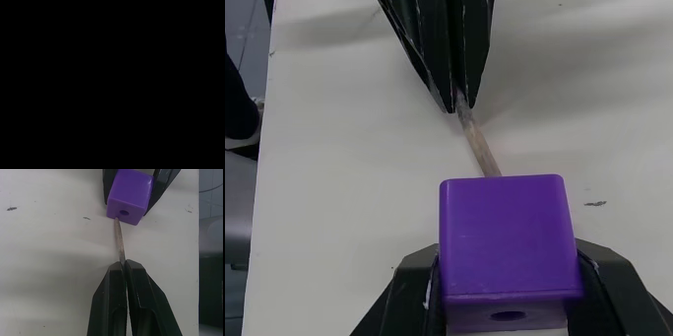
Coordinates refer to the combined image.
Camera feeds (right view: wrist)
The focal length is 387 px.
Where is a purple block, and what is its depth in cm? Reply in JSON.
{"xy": [507, 223], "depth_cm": 8.3}
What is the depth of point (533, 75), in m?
0.131
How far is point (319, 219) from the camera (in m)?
0.113
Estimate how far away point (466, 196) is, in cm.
8.6
